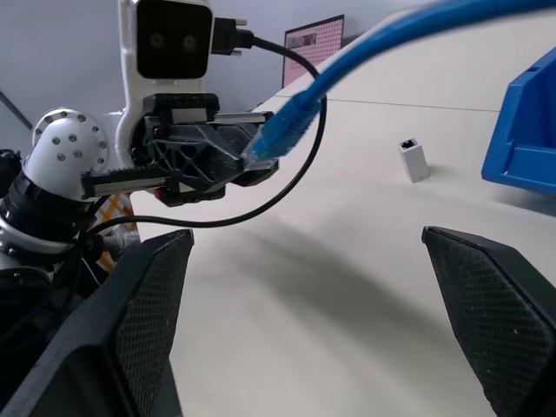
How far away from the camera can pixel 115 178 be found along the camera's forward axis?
17.9 cm

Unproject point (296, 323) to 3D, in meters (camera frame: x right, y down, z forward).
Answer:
(0.017, 0.084, 0.250)

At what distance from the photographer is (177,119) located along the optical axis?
0.177m

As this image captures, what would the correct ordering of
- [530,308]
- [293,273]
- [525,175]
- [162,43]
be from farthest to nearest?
[293,273] > [525,175] > [162,43] > [530,308]

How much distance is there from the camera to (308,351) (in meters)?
0.230

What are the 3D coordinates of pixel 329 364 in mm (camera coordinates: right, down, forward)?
(36, 99, 216)

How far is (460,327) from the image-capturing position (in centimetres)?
8.2

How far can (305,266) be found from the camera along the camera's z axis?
0.290m

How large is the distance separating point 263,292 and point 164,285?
0.713 ft

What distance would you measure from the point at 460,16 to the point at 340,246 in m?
0.226

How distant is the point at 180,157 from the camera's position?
6.27 inches

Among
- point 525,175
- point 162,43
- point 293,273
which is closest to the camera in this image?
point 162,43

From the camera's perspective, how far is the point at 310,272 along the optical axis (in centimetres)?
28.2

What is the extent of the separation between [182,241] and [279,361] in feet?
0.561

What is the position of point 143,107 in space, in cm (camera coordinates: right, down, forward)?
(-7.1, -5.5, 18.6)

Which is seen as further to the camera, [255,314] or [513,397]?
[255,314]

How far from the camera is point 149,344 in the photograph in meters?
0.068

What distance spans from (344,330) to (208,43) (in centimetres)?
19.4

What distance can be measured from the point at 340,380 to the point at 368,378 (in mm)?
17

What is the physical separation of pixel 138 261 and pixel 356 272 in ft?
0.699

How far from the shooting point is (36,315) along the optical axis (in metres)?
0.276

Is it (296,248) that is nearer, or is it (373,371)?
(373,371)

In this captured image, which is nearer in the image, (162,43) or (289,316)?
(162,43)
